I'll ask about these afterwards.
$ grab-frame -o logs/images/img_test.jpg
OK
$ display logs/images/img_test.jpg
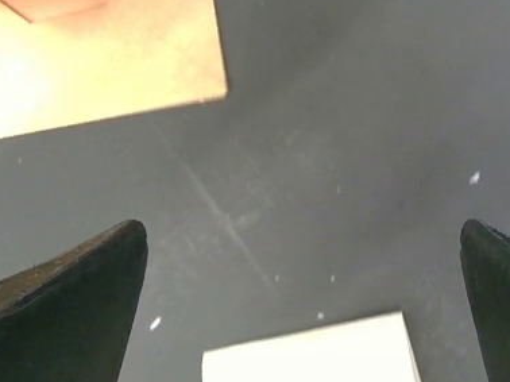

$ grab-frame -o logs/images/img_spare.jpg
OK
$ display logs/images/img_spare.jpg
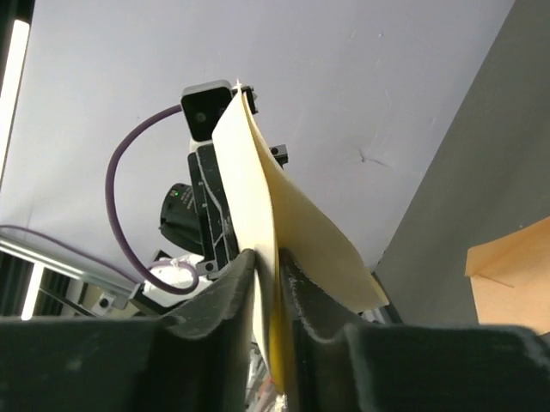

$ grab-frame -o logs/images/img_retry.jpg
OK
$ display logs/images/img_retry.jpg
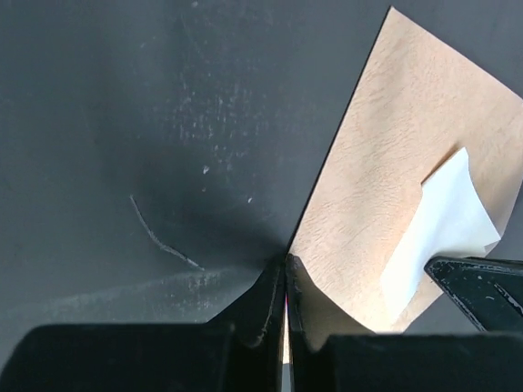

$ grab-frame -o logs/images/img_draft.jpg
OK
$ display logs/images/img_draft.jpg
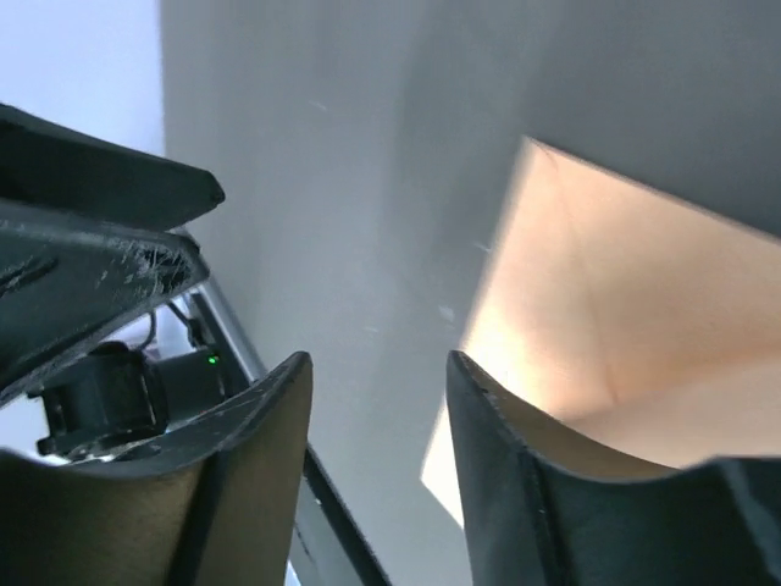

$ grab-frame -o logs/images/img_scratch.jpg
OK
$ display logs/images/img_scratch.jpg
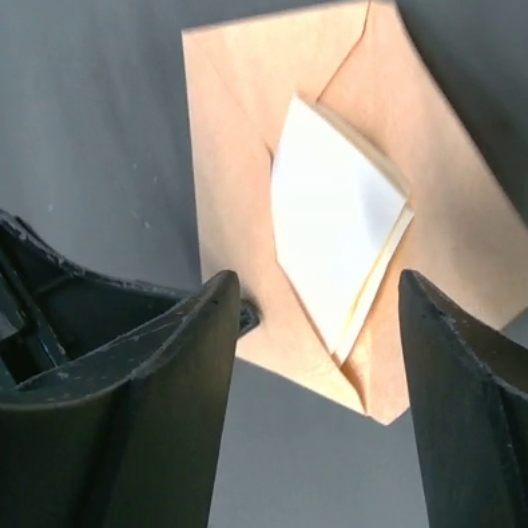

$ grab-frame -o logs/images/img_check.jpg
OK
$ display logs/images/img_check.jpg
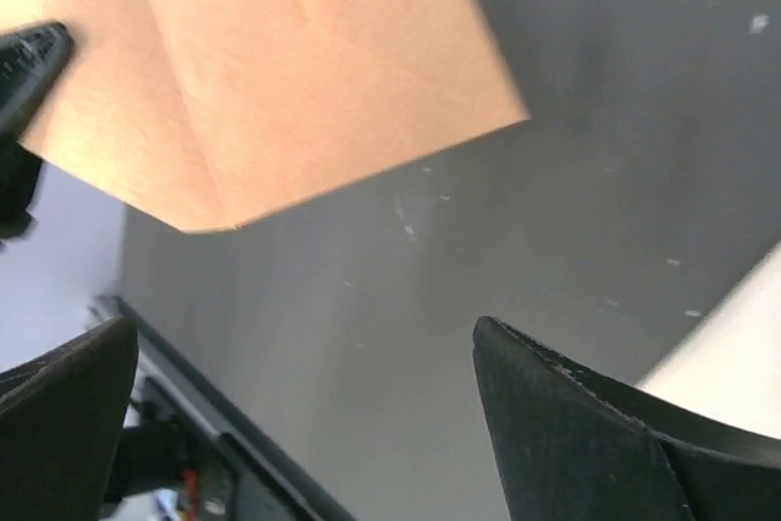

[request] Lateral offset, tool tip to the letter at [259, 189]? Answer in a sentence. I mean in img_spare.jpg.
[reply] Measured sideways from the fingers, the position of the letter at [259, 189] is 0.003 meters to the left.
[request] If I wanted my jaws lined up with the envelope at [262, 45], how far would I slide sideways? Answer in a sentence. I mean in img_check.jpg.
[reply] Relative to the jaws, the side-to-side position of the envelope at [262, 45] is 0.016 meters to the left.
